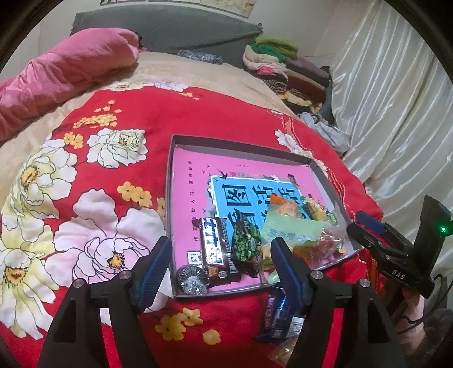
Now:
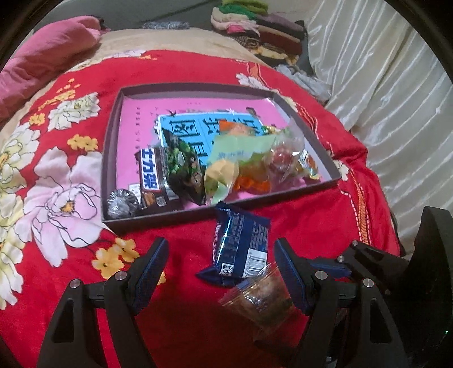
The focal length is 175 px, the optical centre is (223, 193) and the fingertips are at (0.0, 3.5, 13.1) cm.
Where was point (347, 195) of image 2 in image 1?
[364, 262]
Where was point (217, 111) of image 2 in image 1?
[263, 178]
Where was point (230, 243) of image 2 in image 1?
[283, 315]
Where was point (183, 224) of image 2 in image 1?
[243, 296]
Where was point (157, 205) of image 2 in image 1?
[218, 277]
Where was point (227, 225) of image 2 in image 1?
[282, 301]
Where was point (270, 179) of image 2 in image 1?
[312, 258]
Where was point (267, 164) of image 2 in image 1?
[313, 247]
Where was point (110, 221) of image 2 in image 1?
[182, 296]
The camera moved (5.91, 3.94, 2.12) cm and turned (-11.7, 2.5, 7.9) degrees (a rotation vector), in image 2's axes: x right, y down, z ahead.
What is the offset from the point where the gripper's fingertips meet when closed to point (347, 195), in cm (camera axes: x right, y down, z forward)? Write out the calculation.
Match in image 1: (364, 262)
Lens distortion: too large to triangulate
Depth by eye ≈ 23.8 cm
Right of the camera ≈ 20.8 cm
Down from the camera ≈ 0.2 cm
Offset = (right, down, depth) - fingertips = (20.8, 0.2, 23.8) - (0.0, 3.5, 13.1) = (20.8, -3.3, 10.7) cm
If I closed now, would that point be between the fingertips? no
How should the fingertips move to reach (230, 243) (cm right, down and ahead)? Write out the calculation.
Match in image 1: (283, 315)
Lens distortion: too large to triangulate
Depth by eye ≈ 13.4 cm
Right of the camera = (x - centre x) × depth / focal length = (230 - 223) × 13.4 / 175 = 0.5 cm
Down from the camera = (y - centre y) × depth / focal length = (243 - 193) × 13.4 / 175 = 3.8 cm
Offset = (right, down, depth) - fingertips = (0.5, 3.8, 13.4) - (0.0, 3.5, 13.1) = (0.5, 0.3, 0.3) cm
If I closed now, would that point be between the fingertips? yes
